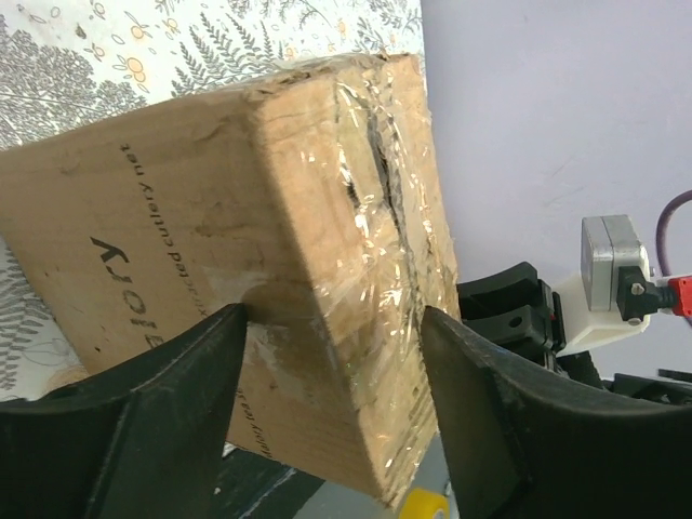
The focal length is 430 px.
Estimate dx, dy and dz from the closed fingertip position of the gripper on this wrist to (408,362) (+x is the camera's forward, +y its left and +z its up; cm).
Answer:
(1.9, -2.9, -2.1)

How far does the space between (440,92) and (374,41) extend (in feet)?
0.737

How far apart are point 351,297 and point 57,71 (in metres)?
0.250

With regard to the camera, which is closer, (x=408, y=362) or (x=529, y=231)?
(x=408, y=362)

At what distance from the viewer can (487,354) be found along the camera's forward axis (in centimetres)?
9.8

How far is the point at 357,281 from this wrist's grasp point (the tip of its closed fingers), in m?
0.019

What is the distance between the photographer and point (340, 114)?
127mm

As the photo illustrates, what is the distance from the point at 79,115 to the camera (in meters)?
0.269

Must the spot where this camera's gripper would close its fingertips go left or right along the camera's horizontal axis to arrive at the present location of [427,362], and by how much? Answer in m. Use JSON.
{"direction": "right", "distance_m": 0.031}

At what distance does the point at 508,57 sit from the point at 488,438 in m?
0.751

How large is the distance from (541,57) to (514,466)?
0.751 meters

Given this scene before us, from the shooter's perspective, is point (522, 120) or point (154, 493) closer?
point (154, 493)

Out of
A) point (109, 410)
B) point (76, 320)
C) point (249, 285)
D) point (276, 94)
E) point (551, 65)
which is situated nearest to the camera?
point (109, 410)

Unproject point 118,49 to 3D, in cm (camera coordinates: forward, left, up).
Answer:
(28.7, 15.0, 14.7)

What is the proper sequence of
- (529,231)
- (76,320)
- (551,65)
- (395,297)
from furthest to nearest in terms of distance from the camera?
(529,231), (551,65), (76,320), (395,297)

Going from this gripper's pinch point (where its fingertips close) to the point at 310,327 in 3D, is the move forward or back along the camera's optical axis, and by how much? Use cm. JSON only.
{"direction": "back", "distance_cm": 2.1}

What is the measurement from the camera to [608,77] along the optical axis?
2.038ft

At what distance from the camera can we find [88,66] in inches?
10.69

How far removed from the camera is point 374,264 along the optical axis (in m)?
0.144

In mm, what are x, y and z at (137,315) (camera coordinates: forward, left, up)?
(190, 90, -23)

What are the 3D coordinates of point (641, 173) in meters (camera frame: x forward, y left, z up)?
(0.627, -0.455, 0.135)

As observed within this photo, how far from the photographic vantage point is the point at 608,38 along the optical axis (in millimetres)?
611

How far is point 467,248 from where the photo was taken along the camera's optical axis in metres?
0.806

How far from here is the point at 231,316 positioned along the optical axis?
0.130m

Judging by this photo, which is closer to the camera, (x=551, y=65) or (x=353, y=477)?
(x=353, y=477)

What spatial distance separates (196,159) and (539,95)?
2.325 feet

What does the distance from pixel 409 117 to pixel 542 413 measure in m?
0.128
